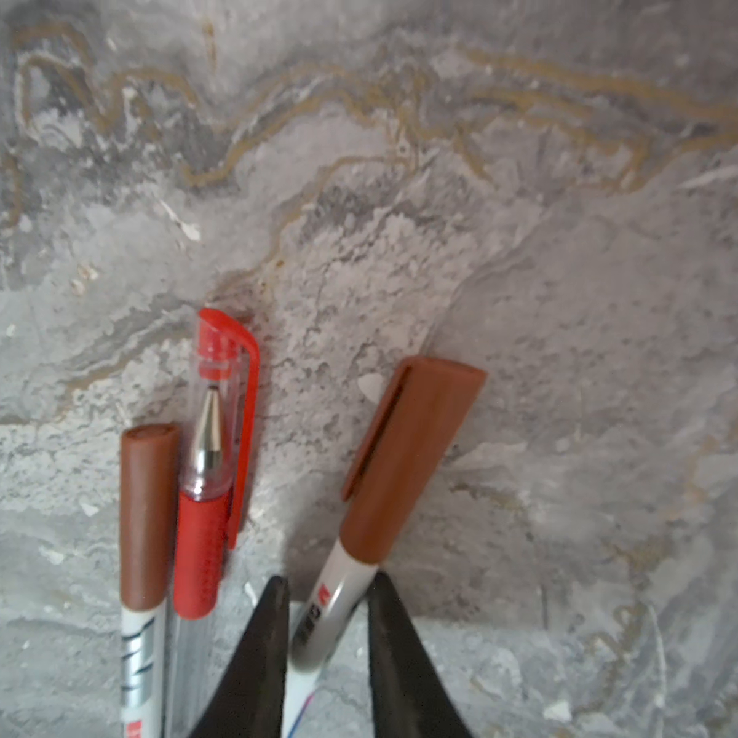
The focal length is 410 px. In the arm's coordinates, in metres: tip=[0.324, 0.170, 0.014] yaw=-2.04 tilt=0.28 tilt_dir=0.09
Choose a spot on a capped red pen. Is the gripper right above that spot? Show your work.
Capped red pen: at (212, 486)
Where the gripper would land: (334, 598)
Error right in the picture ≈ -0.026 m
Error up in the picture ≈ 0.027 m
Picture right, in the arm's axes = (cos(yaw), sin(yaw)) = (cos(-2.04), sin(-2.04)) = (-0.452, -0.892)
Picture up, in the arm's axes = (-sin(yaw), cos(yaw)) = (0.892, -0.452)
Move = error right × picture right + error up × picture up = -0.026 × (-0.452, -0.892) + 0.027 × (0.892, -0.452) = (0.036, 0.011) m
Goal = tip + move = (0.324, 0.170) + (0.036, 0.011) = (0.360, 0.181) m
Distance to move = √(0.036² + 0.011²) = 0.038 m
Lined up (within 0.02 m)? 0.038 ≥ 0.02, so no
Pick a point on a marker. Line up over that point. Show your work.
Marker: at (320, 629)
Where the gripper would land: (334, 598)
Error right in the picture ≈ 0.000 m
Error up in the picture ≈ 0.010 m, ignoring height (the point only appears below the landing spot because of the viewpoint)
Picture right, in the arm's axes = (cos(yaw), sin(yaw)) = (cos(-2.04), sin(-2.04)) = (-0.452, -0.892)
Picture up, in the arm's axes = (-sin(yaw), cos(yaw)) = (0.892, -0.452)
Move = error right × picture right + error up × picture up = 0.000 × (-0.452, -0.892) + 0.010 × (0.892, -0.452) = (0.009, -0.005) m
Goal = tip + move = (0.324, 0.170) + (0.009, -0.005) = (0.333, 0.165) m
Distance to move = √(0.009² + (-0.005)²) = 0.010 m
Lined up already (within 0.02 m)? 0.010 < 0.02, so yes
